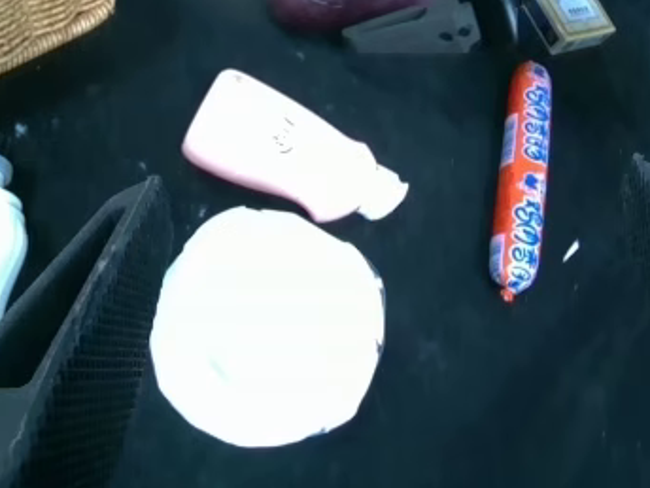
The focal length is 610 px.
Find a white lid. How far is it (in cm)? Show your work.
Pixel: (384, 190)
Edge pixels: (371, 220), (394, 174)
Apparent span = √((394 - 371)² + (220 - 174)²) = 51 px
Actual span ≈ 2.8 cm
Depth = focal length · actual span / apparent span = 610 · 2.8 / 51 = 33.5 cm
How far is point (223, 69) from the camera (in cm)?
33.8
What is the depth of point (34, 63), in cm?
29.7
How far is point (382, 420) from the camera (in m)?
0.293
